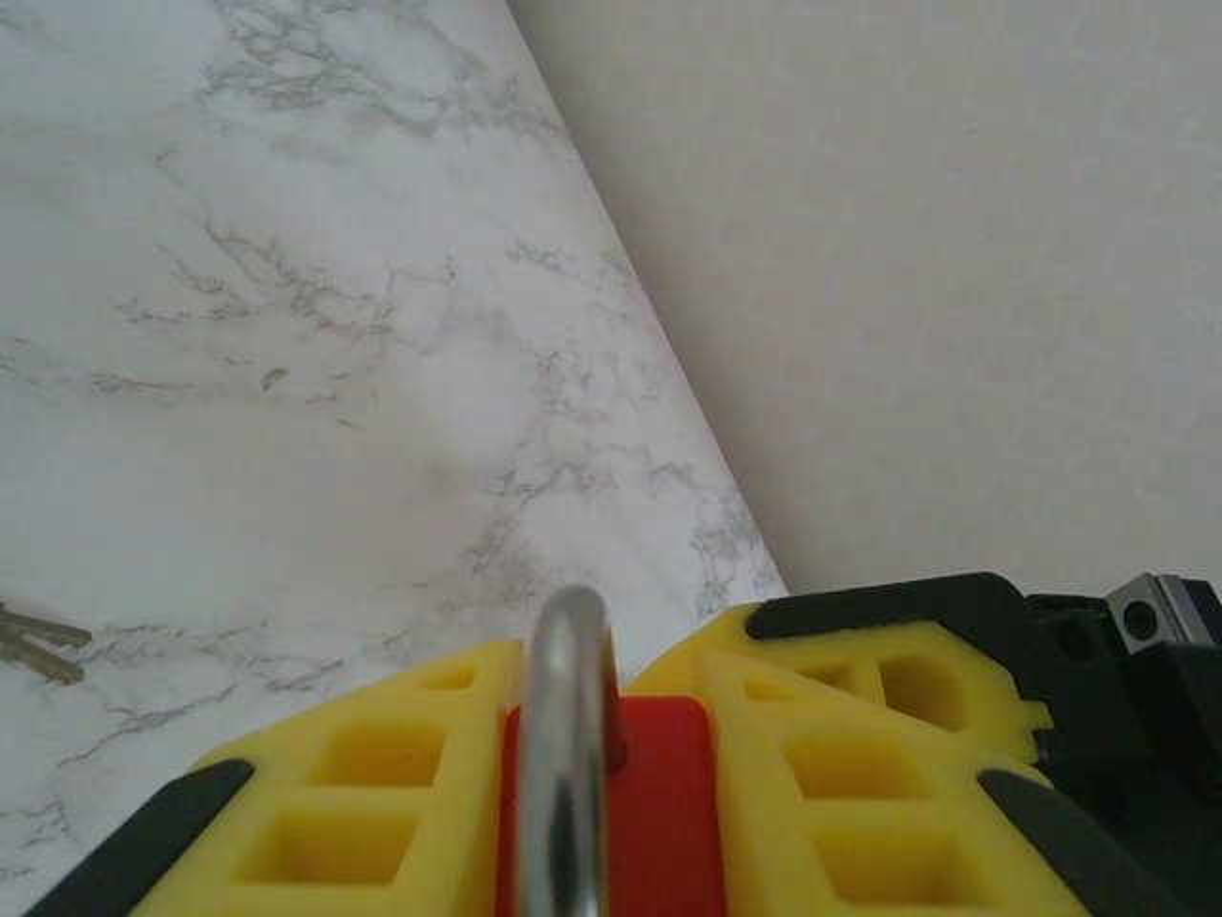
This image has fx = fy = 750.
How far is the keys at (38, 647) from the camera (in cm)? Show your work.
Physical size ≈ 1.1 cm
Opposite edges: (32, 667), (47, 622)
Size in pixels = √((47 − 32)² + (667 − 622)²) = 47 px
Distance from the camera = focal length × physical size / size in pixels = 750 × 1.1 / 47 = 17.6 cm
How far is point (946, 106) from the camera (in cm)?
57.5
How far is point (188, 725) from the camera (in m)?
0.204
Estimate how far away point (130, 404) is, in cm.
22.5
